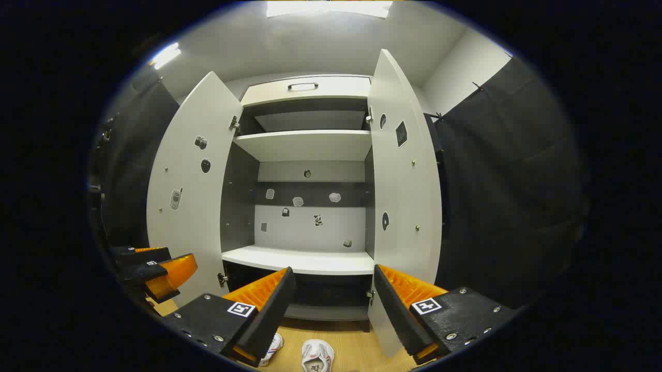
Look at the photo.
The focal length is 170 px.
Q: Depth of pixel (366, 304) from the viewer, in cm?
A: Around 42.2 cm
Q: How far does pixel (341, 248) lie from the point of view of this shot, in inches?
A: Around 26.3 in
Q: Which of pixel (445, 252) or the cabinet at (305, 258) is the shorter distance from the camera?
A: The cabinet at (305, 258)
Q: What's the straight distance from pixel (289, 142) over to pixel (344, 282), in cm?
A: Around 66.6 cm
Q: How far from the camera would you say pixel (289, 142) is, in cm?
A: Around 54.6 cm
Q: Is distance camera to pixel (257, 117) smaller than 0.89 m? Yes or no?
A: Yes
